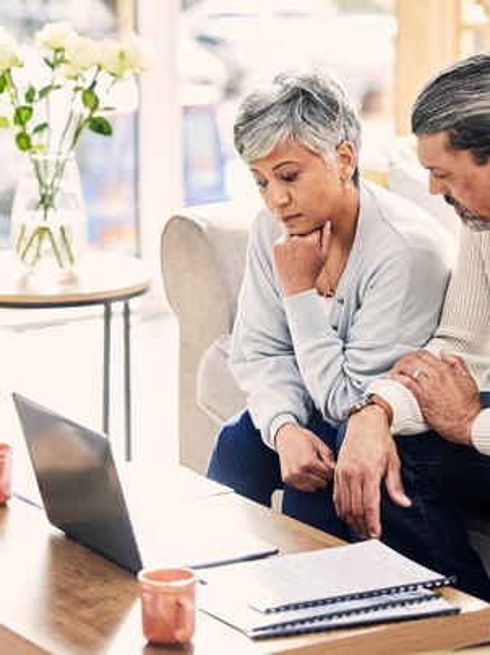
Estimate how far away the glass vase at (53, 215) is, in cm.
315.4
